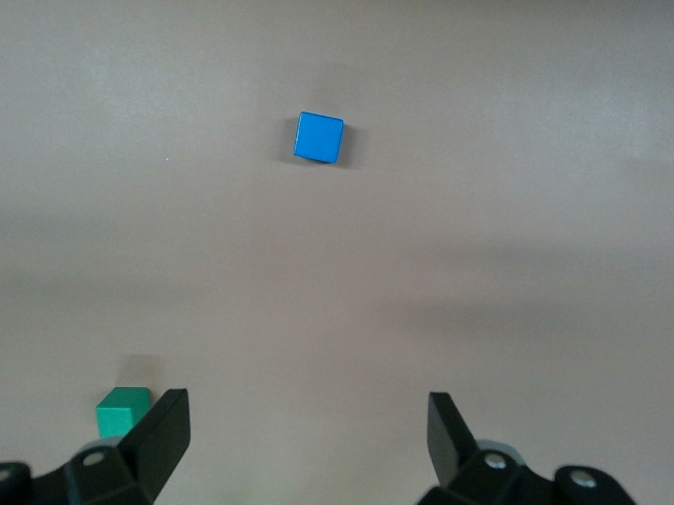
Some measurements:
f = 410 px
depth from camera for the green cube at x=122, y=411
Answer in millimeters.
541 millimeters
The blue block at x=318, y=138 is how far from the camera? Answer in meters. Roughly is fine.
0.46 meters
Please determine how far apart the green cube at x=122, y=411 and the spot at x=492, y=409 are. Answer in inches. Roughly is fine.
20 inches
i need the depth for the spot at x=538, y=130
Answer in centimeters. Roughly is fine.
50 centimeters
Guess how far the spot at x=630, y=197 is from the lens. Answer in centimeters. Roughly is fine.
52 centimeters
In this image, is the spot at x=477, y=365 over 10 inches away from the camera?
yep
